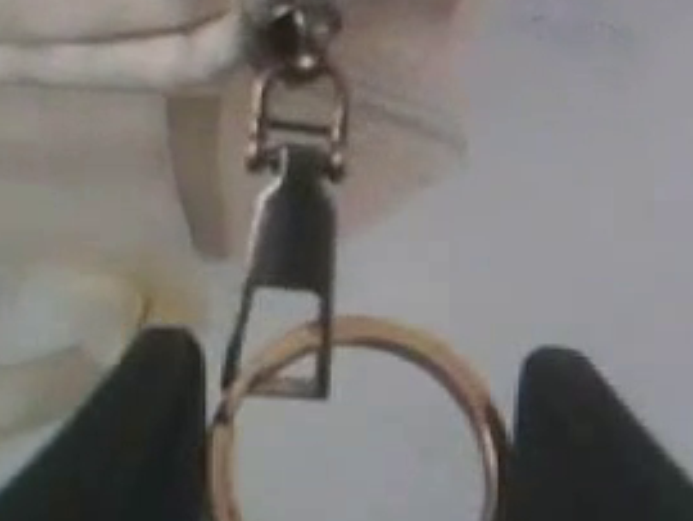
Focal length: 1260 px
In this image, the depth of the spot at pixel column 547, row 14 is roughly 30.0 centimetres.
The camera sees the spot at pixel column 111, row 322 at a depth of 29.5 centimetres.
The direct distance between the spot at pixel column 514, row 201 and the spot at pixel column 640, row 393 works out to 6.2 centimetres.
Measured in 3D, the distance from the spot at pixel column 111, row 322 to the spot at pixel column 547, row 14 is 12.6 centimetres.
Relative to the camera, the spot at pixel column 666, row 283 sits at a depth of 32.4 centimetres.
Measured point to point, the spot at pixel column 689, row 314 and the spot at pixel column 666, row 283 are 1.1 centimetres apart.
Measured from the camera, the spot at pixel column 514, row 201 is 31.2 centimetres away.
